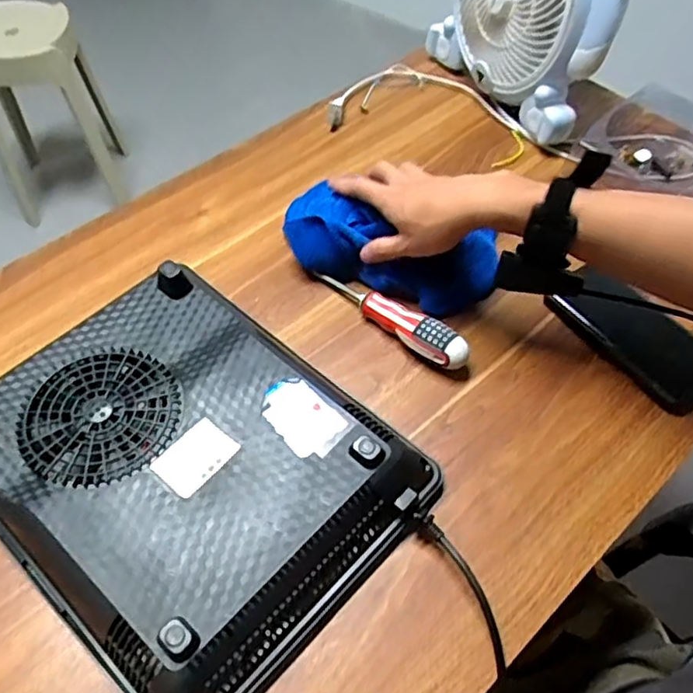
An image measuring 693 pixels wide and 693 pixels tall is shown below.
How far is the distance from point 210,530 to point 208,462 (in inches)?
2.05

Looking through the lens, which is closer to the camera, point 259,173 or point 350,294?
point 350,294

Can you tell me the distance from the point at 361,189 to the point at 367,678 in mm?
410

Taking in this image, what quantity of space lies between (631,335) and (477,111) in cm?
36.8

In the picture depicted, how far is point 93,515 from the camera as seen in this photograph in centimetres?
42.1

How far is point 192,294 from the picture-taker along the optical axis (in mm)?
555

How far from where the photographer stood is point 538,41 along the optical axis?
699 millimetres

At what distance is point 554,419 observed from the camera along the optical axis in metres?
0.529

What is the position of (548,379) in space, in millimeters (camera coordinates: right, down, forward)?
(182, 31, 545)

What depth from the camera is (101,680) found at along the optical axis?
405 millimetres

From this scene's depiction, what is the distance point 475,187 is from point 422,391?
0.176 m

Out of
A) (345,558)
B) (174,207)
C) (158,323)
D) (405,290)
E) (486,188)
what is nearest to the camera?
(345,558)

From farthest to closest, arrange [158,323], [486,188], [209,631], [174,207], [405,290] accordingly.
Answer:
1. [174,207]
2. [405,290]
3. [158,323]
4. [486,188]
5. [209,631]

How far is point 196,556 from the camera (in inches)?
15.95

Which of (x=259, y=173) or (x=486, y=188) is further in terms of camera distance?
(x=259, y=173)

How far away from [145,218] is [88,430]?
287 mm

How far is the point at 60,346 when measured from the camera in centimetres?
52.4

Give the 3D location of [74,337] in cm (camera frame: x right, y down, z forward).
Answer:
(-23.4, -0.6, 52.9)

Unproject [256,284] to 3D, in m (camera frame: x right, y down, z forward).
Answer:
(-0.090, -0.060, 0.617)

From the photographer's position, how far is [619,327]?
583mm

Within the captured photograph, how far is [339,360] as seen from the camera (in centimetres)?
56.1

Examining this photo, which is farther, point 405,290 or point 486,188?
point 405,290

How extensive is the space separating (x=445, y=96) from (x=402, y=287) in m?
0.341
